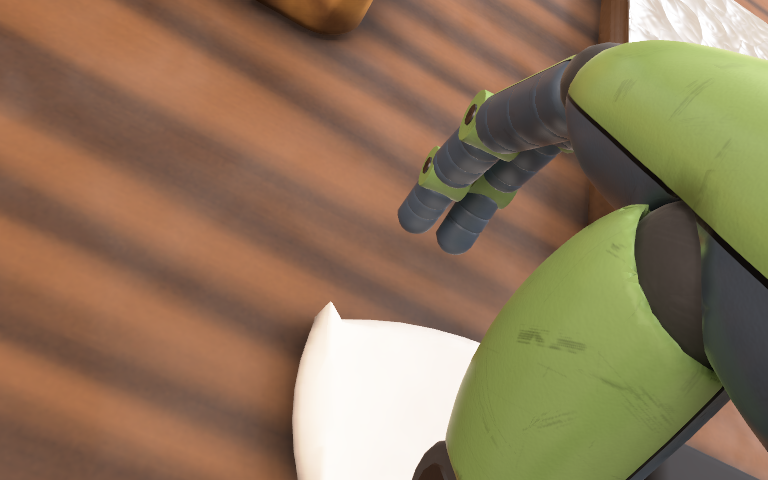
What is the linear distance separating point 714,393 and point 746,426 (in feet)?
0.904

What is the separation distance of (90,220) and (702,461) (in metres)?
0.258

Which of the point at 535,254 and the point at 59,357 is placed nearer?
the point at 59,357

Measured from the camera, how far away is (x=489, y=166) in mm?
191

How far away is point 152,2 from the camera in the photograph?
0.269 meters

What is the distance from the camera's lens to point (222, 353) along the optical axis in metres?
0.211

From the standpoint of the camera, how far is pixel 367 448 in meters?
0.199

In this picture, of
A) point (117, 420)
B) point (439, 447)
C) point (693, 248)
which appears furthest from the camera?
point (117, 420)

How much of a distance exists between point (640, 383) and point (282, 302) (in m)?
0.167

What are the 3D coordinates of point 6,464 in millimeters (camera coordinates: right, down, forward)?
(-102, 61, 171)

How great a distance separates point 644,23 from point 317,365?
1.003ft

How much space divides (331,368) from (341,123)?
122 millimetres

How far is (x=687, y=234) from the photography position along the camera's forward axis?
0.246 feet

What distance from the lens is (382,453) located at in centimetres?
20.0

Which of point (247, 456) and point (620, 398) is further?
point (247, 456)

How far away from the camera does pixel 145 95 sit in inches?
9.68

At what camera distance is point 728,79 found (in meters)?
0.084

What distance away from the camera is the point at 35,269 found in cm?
19.8

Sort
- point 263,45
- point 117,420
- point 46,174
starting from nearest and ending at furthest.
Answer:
point 117,420 → point 46,174 → point 263,45

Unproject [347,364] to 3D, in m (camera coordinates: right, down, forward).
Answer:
(-0.012, 0.041, 0.210)

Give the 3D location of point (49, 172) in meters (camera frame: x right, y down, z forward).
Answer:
(-0.113, -0.023, 0.215)

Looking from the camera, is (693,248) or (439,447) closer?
(693,248)
